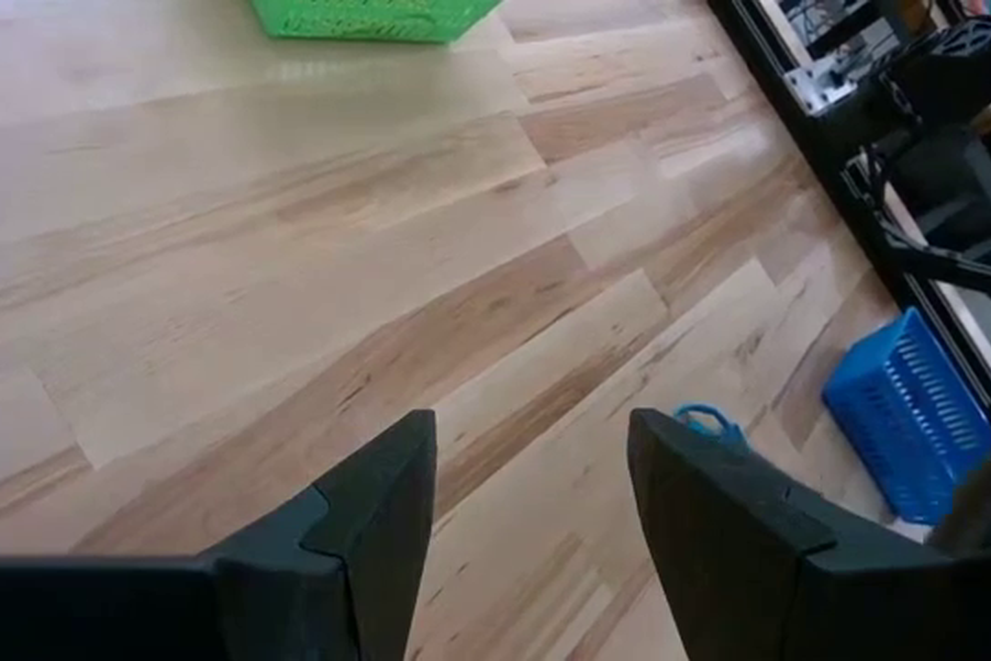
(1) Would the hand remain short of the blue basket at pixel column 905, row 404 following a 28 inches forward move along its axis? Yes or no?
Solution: No
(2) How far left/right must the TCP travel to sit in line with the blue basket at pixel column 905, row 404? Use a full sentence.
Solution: To line the gripper up with the blue basket at pixel column 905, row 404, it needs to move 295 millimeters to the right.
